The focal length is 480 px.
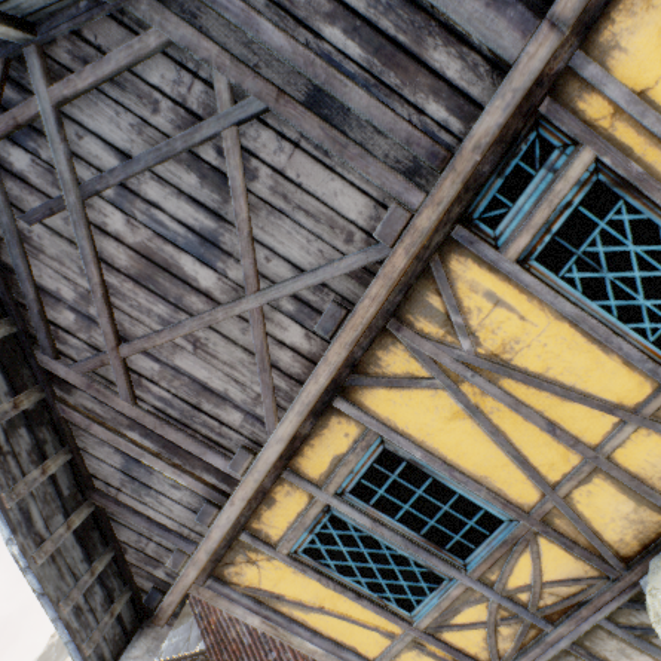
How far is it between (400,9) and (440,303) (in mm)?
1579

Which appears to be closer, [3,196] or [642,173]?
[642,173]

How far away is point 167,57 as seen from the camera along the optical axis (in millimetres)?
2724

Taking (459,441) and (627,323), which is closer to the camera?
(627,323)

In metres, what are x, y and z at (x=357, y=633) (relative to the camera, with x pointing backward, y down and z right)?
(-4.20, 2.82, 0.25)

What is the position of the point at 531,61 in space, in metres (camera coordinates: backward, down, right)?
(-2.33, -1.30, 0.98)

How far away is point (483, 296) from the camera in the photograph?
9.90 ft

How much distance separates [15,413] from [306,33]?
2920mm

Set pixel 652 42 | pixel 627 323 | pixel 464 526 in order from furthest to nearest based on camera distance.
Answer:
pixel 464 526, pixel 627 323, pixel 652 42

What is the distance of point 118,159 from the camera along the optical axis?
2.95 meters

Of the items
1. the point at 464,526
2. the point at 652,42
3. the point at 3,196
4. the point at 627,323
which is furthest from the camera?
the point at 464,526

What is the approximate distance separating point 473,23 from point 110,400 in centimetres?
318

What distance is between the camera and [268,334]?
3122mm

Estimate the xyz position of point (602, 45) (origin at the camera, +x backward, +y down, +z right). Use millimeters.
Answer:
(-2492, -1493, 1437)

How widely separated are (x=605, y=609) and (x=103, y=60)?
5.17m

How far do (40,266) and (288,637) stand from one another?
3807 mm

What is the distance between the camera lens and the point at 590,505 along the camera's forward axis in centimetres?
333

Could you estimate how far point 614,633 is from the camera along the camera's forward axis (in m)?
3.70

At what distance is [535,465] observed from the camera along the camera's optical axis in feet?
10.9

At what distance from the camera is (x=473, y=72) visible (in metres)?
2.44

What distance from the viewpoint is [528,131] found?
8.81ft

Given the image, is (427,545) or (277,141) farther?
(427,545)

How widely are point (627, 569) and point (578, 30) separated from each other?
371cm
